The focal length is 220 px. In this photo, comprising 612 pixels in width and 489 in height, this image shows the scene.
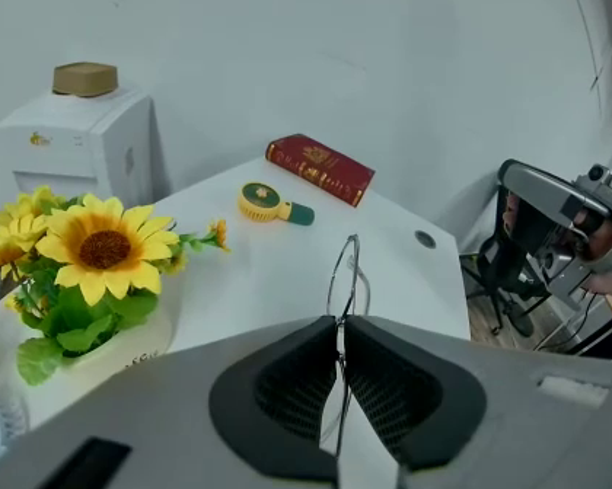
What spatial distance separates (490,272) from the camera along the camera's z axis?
1.31 meters

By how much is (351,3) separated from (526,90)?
3.620ft

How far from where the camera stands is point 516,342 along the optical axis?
4.681 ft

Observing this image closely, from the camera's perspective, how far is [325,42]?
47.5 centimetres

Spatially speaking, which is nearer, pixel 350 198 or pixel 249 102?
pixel 350 198

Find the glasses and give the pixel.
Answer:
(346, 274)

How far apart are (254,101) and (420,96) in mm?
611

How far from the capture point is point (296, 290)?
1.100 ft

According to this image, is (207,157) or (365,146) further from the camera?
(365,146)

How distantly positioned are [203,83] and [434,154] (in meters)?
0.99

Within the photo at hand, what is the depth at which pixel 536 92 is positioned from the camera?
2.098ft

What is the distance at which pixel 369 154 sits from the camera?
80.7cm

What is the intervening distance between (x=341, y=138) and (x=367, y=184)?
0.30 metres

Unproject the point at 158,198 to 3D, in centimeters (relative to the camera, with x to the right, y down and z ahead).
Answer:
(-55.7, -15.1, 75.7)

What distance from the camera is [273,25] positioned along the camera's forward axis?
1.385 ft

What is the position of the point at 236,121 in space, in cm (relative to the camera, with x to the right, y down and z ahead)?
(-22.8, -37.4, 61.8)

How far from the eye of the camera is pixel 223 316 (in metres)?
0.28

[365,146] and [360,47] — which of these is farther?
[365,146]
